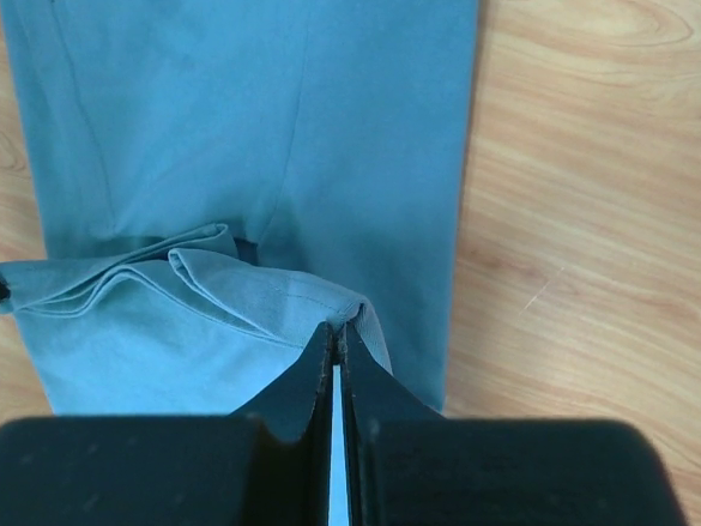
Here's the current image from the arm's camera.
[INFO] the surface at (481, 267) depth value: 0.232 meters
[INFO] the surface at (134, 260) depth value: 0.253 meters
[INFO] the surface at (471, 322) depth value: 0.240 meters
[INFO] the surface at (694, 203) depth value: 0.200 meters
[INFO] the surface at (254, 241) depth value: 0.256 meters
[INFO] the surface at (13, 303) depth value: 0.262 meters
